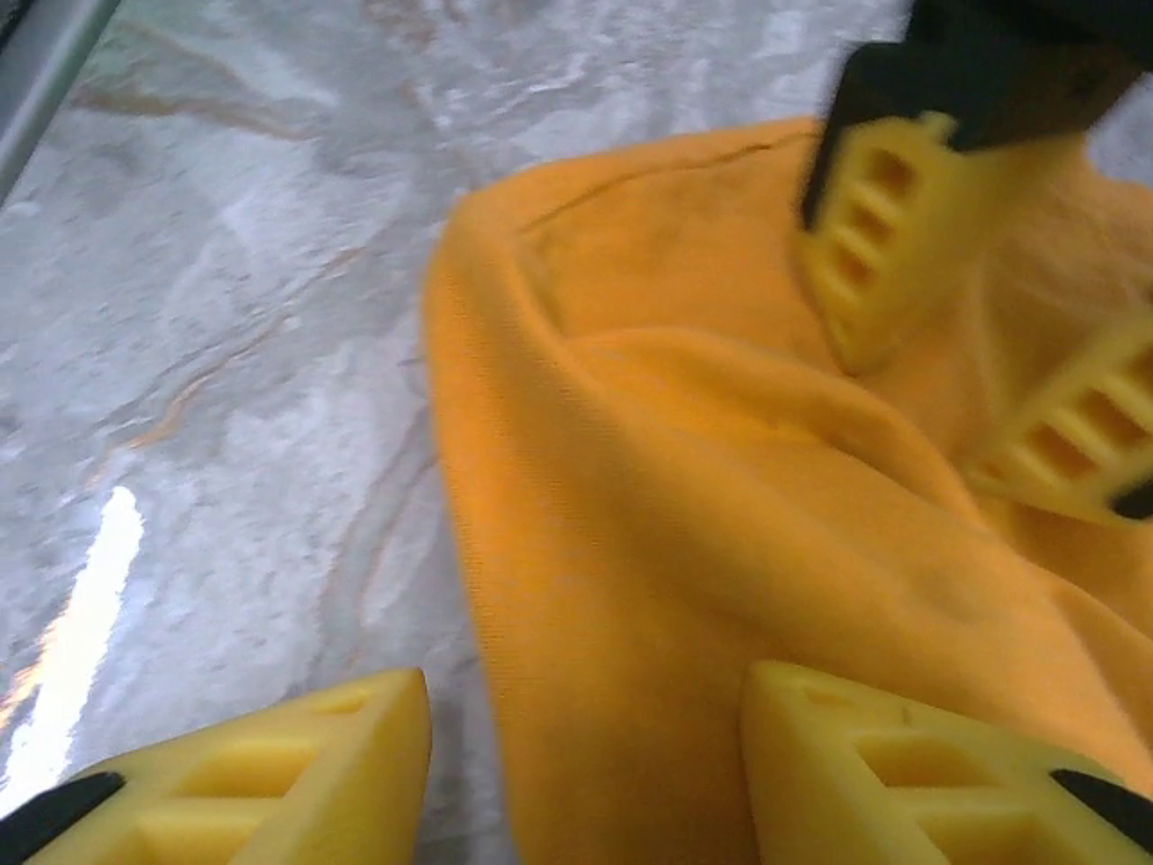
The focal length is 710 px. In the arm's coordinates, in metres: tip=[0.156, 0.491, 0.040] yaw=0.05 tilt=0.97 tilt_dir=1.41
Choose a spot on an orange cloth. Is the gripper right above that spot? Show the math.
Orange cloth: at (687, 503)
Going straight down, the gripper lands at: (567, 709)
Offset right in the image ≈ 0.012 m
Offset up in the image ≈ 0.024 m
Image right, in the arm's axes = (cos(yaw), sin(yaw)) = (cos(0.05), sin(0.05)) = (0.999, 0.050)
Image up, in the arm's axes = (-sin(yaw), cos(yaw)) = (-0.050, 0.999)
Move = offset right * image right + offset up * image up = 0.012 * (0.999, 0.050) + 0.024 * (-0.050, 0.999) = (0.011, 0.025) m
New position = tip + move = (0.156, 0.491) + (0.011, 0.025) = (0.167, 0.516) m
Length of the move = sqrt(0.011^2 + 0.025^2) = 0.027 m
Lined up (within 0.02 m)? 0.027 >= 0.02, so no
